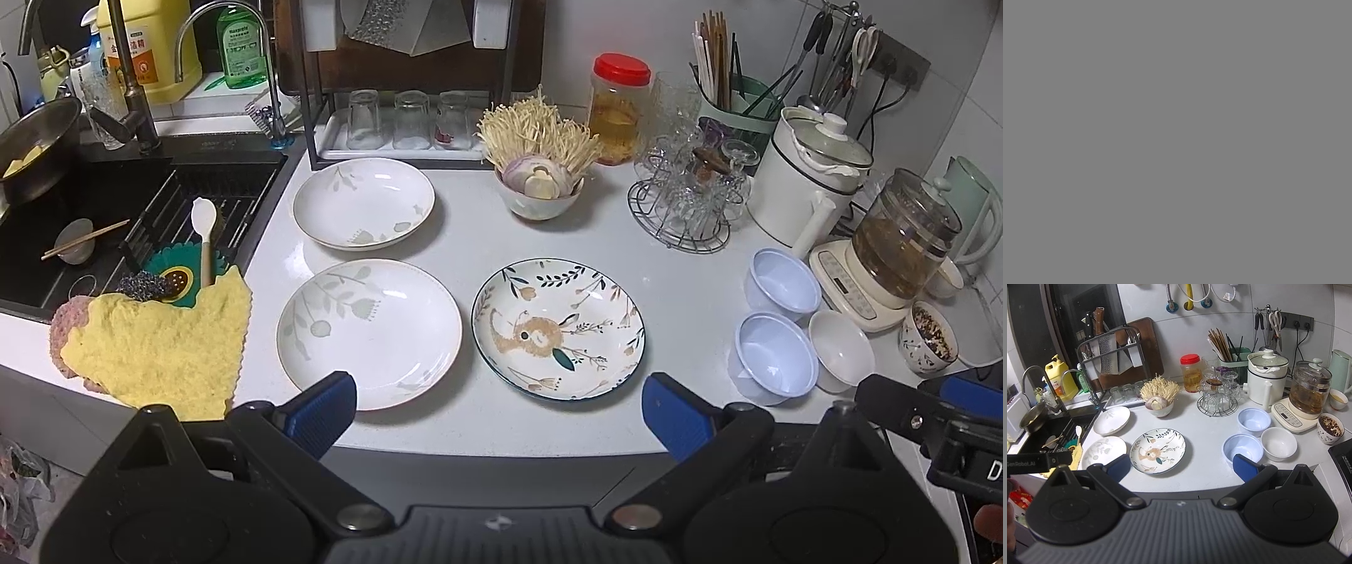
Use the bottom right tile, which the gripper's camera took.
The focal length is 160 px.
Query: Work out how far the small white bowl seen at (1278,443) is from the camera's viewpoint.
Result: It's roughly 43.6 cm from the lens.
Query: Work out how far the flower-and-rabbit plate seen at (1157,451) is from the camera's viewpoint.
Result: It's roughly 50.0 cm from the lens.
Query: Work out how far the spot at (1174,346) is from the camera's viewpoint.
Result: It's roughly 71.6 cm from the lens.
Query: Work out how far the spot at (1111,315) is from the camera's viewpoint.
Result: It's roughly 63.2 cm from the lens.
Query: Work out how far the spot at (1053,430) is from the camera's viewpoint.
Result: It's roughly 91.6 cm from the lens.
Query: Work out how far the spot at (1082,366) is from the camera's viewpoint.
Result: It's roughly 58.6 cm from the lens.
